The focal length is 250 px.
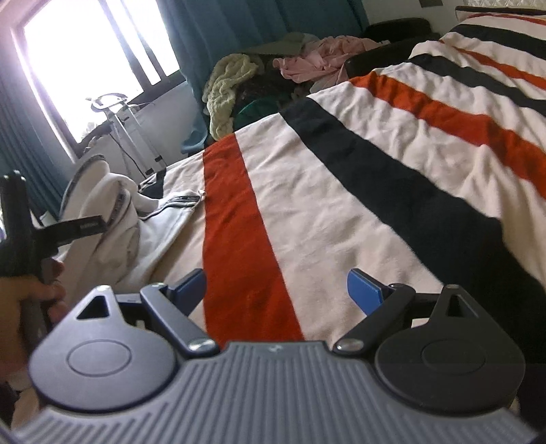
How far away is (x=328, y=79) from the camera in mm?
1085

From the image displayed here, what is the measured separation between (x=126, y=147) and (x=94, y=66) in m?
0.795

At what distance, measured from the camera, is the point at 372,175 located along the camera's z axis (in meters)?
0.309

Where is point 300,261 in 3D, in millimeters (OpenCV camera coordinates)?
(20, 47, 246)

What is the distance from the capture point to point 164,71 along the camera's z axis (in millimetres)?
1487

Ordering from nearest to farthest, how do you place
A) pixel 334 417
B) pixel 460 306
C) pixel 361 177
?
pixel 334 417, pixel 460 306, pixel 361 177

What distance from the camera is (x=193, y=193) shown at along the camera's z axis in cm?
45.5

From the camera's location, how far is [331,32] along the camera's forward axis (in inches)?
57.84

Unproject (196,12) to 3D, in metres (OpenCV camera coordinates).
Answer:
(-0.526, -1.273, 1.163)

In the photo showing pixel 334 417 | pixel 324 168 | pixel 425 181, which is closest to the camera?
pixel 334 417

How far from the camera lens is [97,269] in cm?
31.6

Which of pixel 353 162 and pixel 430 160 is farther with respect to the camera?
pixel 353 162

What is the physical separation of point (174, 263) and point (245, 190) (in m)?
0.161

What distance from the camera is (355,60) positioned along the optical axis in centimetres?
95.6

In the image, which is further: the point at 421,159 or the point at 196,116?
the point at 196,116

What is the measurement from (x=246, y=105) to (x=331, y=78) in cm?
44.7

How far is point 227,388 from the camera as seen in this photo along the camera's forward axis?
43mm

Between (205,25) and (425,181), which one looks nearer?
(425,181)

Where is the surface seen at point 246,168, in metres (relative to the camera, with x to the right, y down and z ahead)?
(-0.062, -0.085, 0.466)

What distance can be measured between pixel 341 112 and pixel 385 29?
4.799 ft

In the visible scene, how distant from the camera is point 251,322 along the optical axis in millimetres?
222

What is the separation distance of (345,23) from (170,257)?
76.94 inches

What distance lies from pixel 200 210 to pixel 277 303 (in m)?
0.259
